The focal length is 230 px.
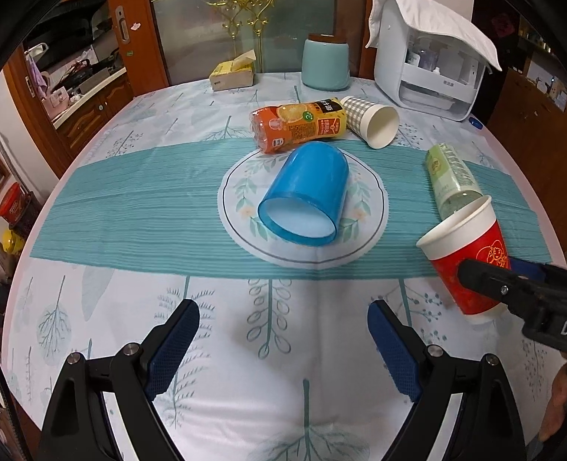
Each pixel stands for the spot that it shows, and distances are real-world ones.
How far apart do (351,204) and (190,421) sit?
0.27 metres

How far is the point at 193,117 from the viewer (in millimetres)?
390

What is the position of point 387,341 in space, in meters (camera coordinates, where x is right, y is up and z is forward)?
(0.047, -0.049, 0.086)

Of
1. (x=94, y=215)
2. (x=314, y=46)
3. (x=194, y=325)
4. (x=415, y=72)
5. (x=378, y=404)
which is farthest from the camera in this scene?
(x=314, y=46)

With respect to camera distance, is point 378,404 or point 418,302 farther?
point 418,302

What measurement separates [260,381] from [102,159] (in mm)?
477

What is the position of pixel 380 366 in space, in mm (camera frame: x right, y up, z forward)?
(82, -113, 155)

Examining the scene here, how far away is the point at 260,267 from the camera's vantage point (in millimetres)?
210

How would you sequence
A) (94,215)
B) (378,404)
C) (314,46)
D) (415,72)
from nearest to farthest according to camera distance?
1. (378,404)
2. (94,215)
3. (415,72)
4. (314,46)

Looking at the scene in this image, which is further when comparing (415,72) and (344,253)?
(415,72)

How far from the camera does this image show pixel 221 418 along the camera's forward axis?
5.18 inches

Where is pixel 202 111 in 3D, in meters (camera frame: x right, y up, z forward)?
(-0.166, 0.247, 0.404)

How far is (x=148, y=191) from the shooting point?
274mm

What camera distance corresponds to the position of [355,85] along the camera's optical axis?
486 mm

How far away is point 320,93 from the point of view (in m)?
0.44

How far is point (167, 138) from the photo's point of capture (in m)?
0.35

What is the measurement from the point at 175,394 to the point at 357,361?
15.7cm

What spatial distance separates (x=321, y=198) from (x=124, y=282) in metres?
0.22

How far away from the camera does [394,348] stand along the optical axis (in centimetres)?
7.9

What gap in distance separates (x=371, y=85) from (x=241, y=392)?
685 mm

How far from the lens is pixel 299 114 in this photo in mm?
271

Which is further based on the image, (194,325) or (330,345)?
(330,345)

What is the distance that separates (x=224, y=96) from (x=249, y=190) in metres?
0.33
